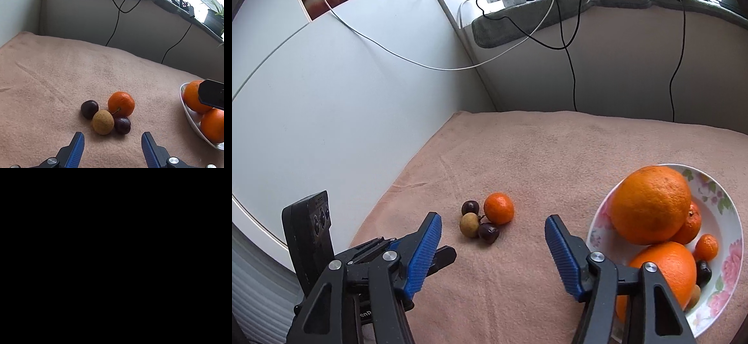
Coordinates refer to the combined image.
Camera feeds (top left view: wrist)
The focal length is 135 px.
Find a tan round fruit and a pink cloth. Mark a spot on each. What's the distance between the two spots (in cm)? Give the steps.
Tan round fruit: at (103, 122), depth ≈ 15.4 cm
Pink cloth: at (32, 90), depth ≈ 16.9 cm
Offset across the image ≈ 11.2 cm
Depth offset = 16.9 - 15.4 = 1.5 cm
Straight-line distance = √(offset across the image² + depth offset²) = √(11.2² + 1.5²) = 11.3 cm
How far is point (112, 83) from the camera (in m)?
0.24
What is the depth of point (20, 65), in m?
0.19
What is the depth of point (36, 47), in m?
0.24
